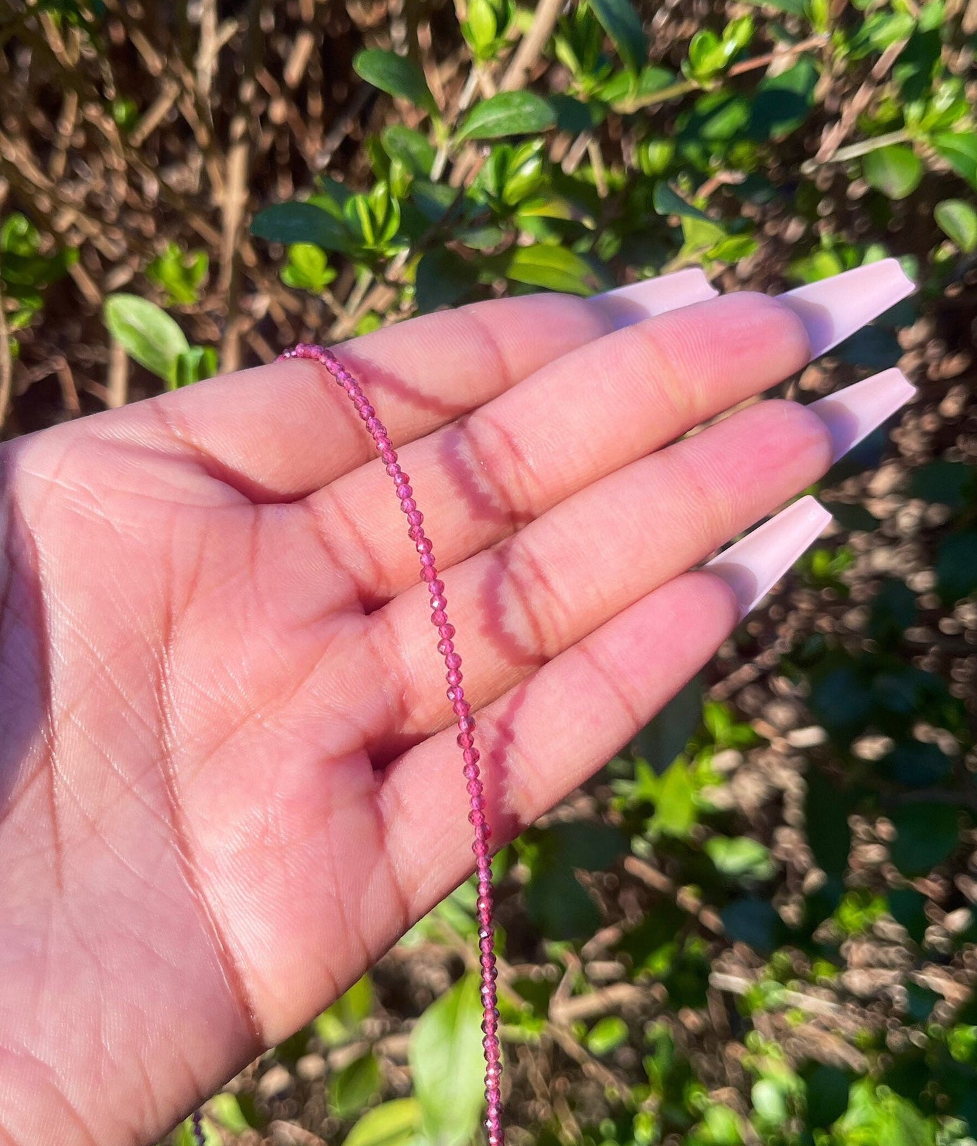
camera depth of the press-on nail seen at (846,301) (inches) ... 7.0
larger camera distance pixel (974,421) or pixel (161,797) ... pixel (974,421)
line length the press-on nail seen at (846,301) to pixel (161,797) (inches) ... 4.3
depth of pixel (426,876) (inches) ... 6.3
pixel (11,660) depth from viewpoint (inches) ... 6.1
